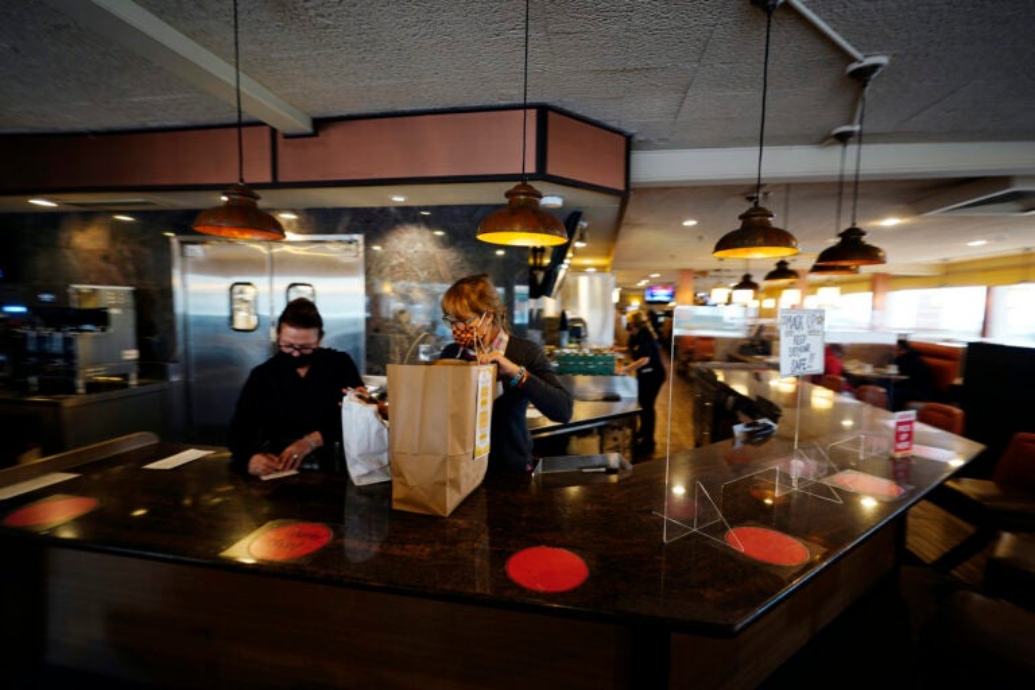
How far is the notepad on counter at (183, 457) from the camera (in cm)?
184.2
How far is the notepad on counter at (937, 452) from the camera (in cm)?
210.5
